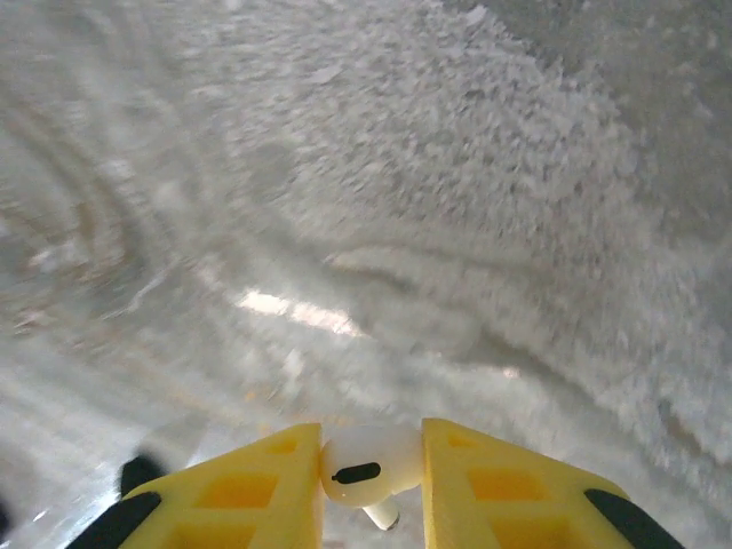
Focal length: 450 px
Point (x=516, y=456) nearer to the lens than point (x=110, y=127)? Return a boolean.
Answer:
True
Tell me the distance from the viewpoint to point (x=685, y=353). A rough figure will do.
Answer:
Approximately 9 cm.
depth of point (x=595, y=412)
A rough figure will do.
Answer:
Approximately 10 cm.
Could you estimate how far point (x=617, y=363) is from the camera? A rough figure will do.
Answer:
Approximately 10 cm.
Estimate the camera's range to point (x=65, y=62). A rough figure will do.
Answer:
Approximately 10 cm.
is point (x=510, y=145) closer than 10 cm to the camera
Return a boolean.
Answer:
True
